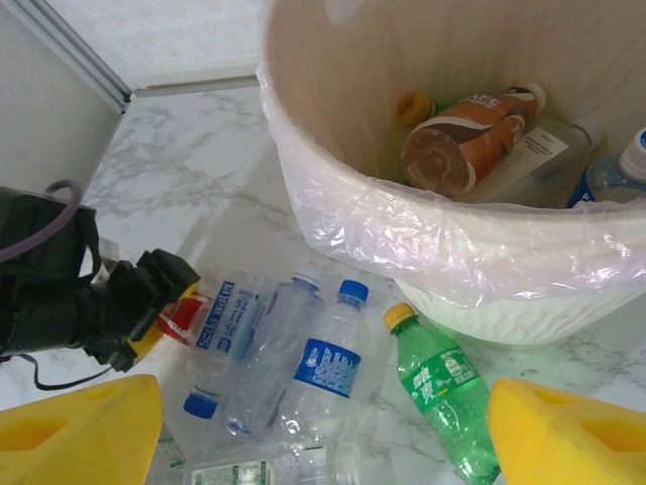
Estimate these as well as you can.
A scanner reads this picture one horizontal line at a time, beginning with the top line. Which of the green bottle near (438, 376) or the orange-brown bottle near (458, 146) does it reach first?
the orange-brown bottle

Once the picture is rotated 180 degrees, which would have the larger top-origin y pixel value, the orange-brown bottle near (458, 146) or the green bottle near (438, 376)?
the orange-brown bottle

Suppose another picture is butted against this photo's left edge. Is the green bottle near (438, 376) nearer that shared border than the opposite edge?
no

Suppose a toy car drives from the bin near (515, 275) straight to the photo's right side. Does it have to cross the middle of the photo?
no

